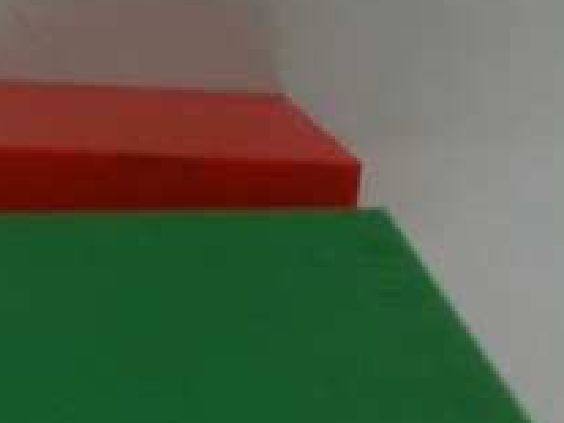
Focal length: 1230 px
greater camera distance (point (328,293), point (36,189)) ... point (36,189)
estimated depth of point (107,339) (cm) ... 9.7
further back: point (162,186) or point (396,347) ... point (162,186)
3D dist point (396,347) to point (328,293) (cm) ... 1.1
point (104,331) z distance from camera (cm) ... 9.8
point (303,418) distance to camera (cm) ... 8.7
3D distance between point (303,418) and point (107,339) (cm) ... 1.9
